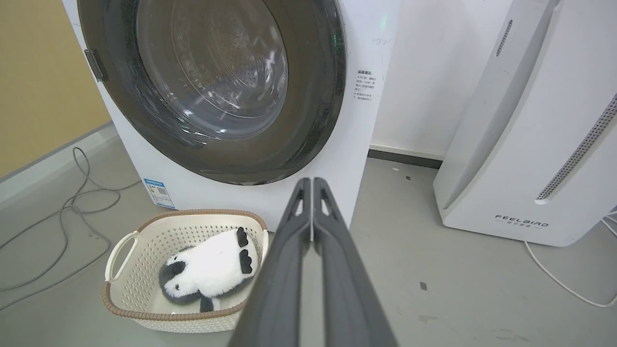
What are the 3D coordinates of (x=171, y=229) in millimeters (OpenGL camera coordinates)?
(-335, -145, -580)

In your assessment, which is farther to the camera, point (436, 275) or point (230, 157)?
point (436, 275)

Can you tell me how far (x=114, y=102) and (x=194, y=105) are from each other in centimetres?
15.9

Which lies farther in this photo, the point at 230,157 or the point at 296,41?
the point at 230,157

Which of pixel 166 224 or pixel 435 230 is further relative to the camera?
pixel 435 230

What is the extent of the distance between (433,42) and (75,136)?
141.1 centimetres

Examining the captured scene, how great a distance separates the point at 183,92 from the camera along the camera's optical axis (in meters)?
0.52

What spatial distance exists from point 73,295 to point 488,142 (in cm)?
108.9

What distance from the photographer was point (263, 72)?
1.456 feet

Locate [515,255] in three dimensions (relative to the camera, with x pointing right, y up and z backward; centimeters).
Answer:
(61.6, -25.3, -67.8)

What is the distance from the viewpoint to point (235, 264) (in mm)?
512

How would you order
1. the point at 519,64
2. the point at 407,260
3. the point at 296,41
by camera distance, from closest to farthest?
1. the point at 296,41
2. the point at 519,64
3. the point at 407,260

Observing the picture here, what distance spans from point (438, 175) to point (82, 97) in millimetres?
1445

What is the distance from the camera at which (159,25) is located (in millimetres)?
430

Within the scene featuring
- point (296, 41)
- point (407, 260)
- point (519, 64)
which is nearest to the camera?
point (296, 41)

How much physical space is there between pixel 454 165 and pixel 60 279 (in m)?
1.14

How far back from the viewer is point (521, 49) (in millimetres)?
466

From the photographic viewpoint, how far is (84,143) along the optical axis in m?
1.00

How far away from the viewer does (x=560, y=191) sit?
559 mm

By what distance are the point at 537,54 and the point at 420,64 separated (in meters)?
0.37

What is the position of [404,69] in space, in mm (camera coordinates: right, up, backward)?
(331, 347, -802)

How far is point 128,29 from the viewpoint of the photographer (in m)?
0.41

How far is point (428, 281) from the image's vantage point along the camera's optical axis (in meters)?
0.61
